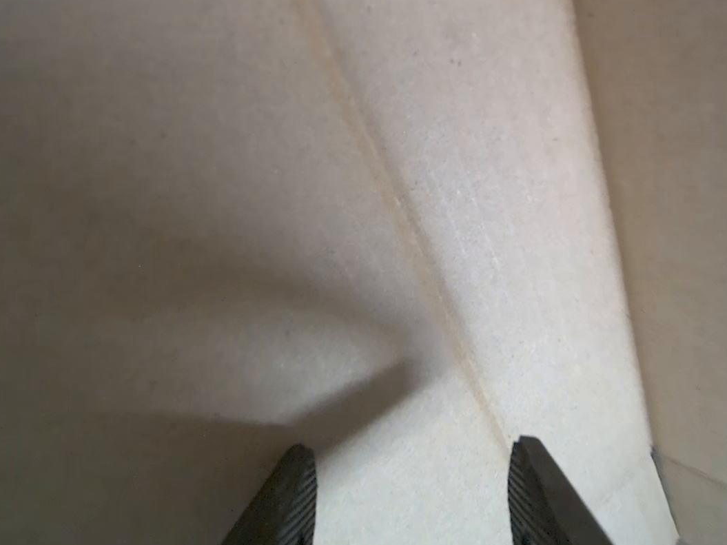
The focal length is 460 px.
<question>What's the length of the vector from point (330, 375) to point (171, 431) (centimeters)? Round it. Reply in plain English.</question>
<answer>The direct distance between point (330, 375) and point (171, 431) works out to 3 centimeters.</answer>
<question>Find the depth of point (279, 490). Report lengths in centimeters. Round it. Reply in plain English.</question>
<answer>The range from the camera to point (279, 490) is 9 centimeters.</answer>
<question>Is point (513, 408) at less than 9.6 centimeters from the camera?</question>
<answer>No</answer>
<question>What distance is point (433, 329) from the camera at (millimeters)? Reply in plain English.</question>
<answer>The depth of point (433, 329) is 108 millimeters.</answer>
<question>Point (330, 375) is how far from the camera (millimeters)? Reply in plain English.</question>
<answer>The distance between the lens and point (330, 375) is 100 millimeters.</answer>
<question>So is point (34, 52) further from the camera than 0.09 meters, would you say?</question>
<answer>No</answer>
